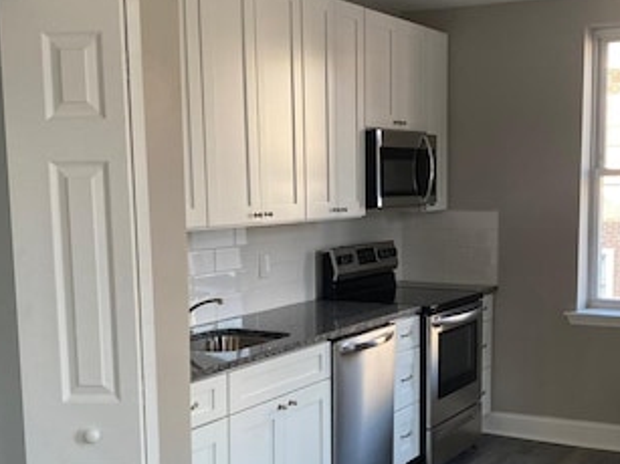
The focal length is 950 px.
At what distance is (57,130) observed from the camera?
239cm

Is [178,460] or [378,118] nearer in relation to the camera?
[178,460]

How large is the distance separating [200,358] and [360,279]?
5.80ft

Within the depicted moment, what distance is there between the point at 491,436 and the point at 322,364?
1927 mm

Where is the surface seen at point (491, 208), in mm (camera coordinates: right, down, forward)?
(1053, -134, 5433)

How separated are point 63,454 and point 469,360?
3070 millimetres

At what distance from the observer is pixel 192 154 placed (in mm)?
3533

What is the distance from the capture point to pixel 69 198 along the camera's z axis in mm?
2398

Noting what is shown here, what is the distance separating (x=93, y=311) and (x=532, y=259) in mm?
3422

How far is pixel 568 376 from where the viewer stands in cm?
524

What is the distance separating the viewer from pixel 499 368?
546 centimetres

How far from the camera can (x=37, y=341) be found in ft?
7.93

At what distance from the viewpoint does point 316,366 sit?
389 cm

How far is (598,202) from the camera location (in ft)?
17.1

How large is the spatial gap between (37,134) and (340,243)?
2.88 meters

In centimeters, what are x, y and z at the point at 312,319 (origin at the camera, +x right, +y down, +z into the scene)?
(1, 40, 425)

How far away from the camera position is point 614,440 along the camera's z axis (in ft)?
16.8

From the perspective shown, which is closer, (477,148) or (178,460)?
(178,460)

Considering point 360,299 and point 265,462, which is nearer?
point 265,462

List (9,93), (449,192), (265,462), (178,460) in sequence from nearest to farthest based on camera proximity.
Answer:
(9,93), (178,460), (265,462), (449,192)

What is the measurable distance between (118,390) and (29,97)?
0.75m

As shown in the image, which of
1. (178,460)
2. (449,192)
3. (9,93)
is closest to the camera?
(9,93)

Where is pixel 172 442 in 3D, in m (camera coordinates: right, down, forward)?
(-0.41, 0.63, 2.81)
